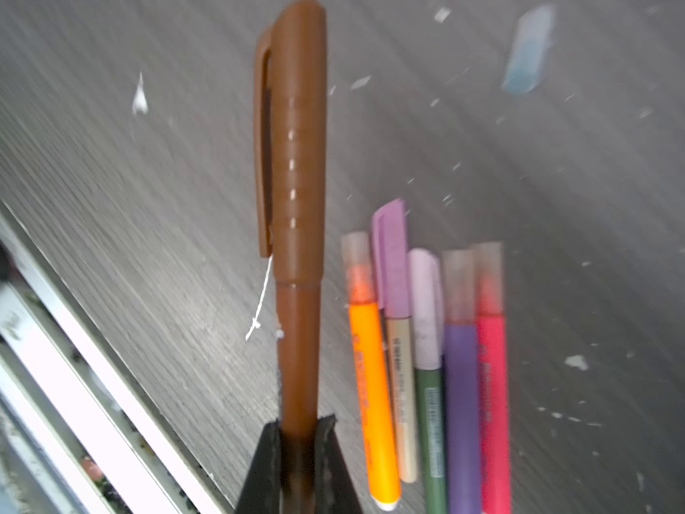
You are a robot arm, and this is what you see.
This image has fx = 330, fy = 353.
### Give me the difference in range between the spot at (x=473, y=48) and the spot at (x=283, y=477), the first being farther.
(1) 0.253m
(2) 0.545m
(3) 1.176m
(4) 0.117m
4

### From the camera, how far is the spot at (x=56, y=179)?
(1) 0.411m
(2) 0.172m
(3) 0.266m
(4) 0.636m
2

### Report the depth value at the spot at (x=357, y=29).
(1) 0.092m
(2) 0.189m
2

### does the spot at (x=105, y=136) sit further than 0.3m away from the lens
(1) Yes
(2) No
2

